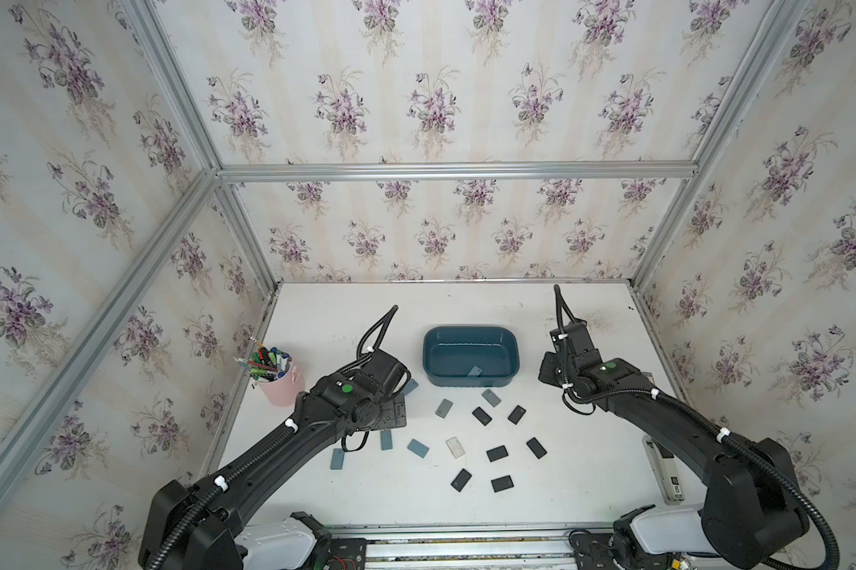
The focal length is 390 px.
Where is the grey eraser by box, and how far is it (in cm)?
(490, 398), 96.4 cm
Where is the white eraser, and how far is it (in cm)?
(453, 444), 88.5 cm
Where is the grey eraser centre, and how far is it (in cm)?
(444, 407), 94.8 cm
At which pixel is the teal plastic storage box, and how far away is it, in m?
(449, 353), 1.034 m
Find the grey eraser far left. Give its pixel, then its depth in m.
(338, 455), 0.866 m
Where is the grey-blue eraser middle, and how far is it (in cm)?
(419, 449), 88.1 cm
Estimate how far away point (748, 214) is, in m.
0.849
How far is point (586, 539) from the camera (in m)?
0.760
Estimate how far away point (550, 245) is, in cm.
117.7
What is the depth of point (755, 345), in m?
0.835
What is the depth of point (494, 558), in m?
0.754
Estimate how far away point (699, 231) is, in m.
0.994
